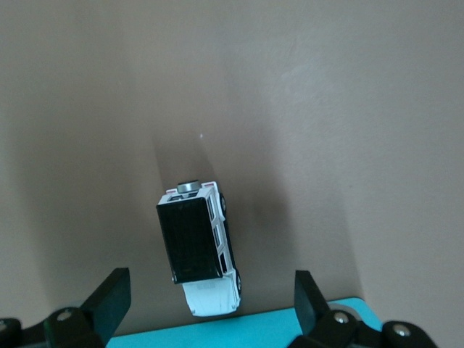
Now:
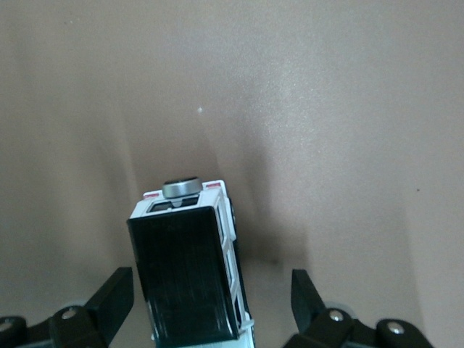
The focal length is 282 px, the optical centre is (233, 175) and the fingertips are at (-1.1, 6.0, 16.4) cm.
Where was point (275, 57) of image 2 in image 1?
[250, 100]
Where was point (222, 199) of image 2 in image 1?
[213, 193]
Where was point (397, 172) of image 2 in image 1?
[335, 175]
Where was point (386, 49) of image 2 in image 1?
[327, 94]
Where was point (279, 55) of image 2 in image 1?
[252, 98]
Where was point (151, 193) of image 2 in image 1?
[170, 190]
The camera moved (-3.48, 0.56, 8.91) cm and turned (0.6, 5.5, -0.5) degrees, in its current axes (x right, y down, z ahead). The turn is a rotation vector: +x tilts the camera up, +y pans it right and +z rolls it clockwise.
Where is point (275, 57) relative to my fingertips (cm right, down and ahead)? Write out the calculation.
Same point in image 1: (250, 100)
Lens distortion: small
Without the rotation = (250, 100) rotated by (-0.6, -5.5, 0.5) degrees = (224, 103)
Shift in x = 224 - 275 = -51 px
Pixels from centre = 224 - 233 = -9 px
Depth = (focal length * move right - pixels from centre * move ahead) / shift = (282 * (-3.48) - (-9) * 8.91) / (-51) = (-981.36 - (-80.19)) / (-51) = -901.17 / (-51) = 17.7 cm
Right of the camera = (x - centre x) * depth / focal length = (275 - 233) * 17.7 / 282 = 2.6 cm
Down from the camera = (y - centre y) * depth / focal length = (57 - 175) * 17.7 / 282 = -7.4 cm
From the fingertips = (right, down, depth) - fingertips = (2.6, -7.4, 17.7) - (-1.1, 6.0, 16.4) = (3.7, -13.4, 1.3) cm
Would the fingertips close on that exact spot? no
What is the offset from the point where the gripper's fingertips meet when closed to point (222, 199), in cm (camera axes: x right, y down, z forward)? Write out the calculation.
Same point in image 1: (213, 193)
Lens distortion: small
Without the rotation = (213, 193) rotated by (-0.6, -5.5, 0.5) degrees = (185, 196)
Shift in x = 185 - 222 = -37 px
Pixels from centre = 185 - 233 = -48 px
Depth = (focal length * move right - pixels from centre * move ahead) / shift = (282 * (-3.48) - (-48) * 8.91) / (-37) = (-981.36 - (-427.68)) / (-37) = -553.68 / (-37) = 15.0 cm
Right of the camera = (x - centre x) * depth / focal length = (222 - 233) * 15.0 / 282 = -0.6 cm
Down from the camera = (y - centre y) * depth / focal length = (199 - 175) * 15.0 / 282 = 1.3 cm
From the fingertips = (right, down, depth) - fingertips = (-0.6, 1.3, 15.0) - (-1.1, 6.0, 16.4) = (0.5, -4.7, -1.4) cm
Would the fingertips close on that exact spot? no
